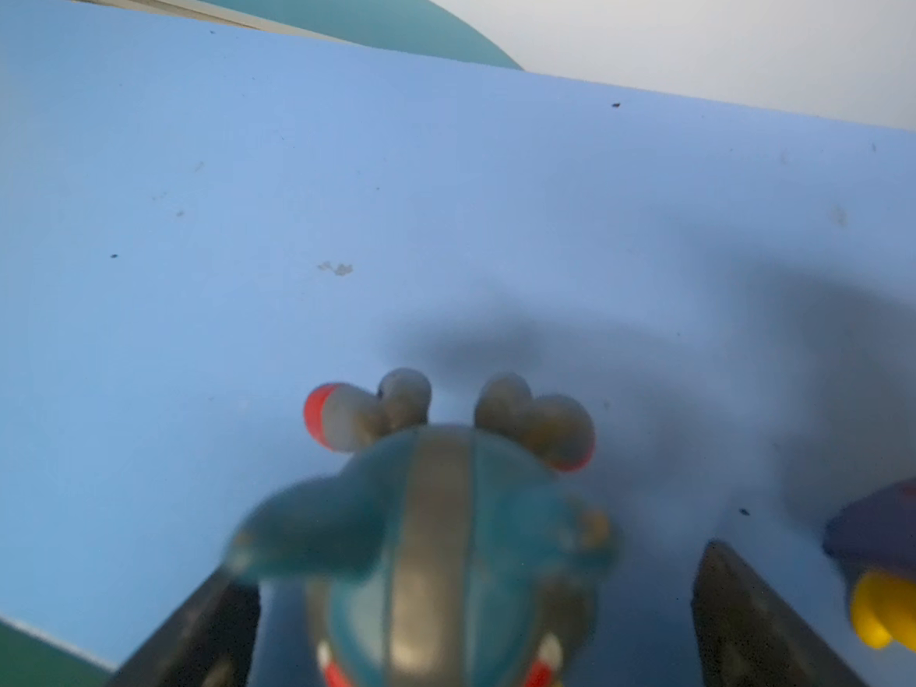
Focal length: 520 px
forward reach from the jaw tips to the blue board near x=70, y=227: 9 centimeters
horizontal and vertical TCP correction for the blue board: 13 centimeters to the left and 3 centimeters up
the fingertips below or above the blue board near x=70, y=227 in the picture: below
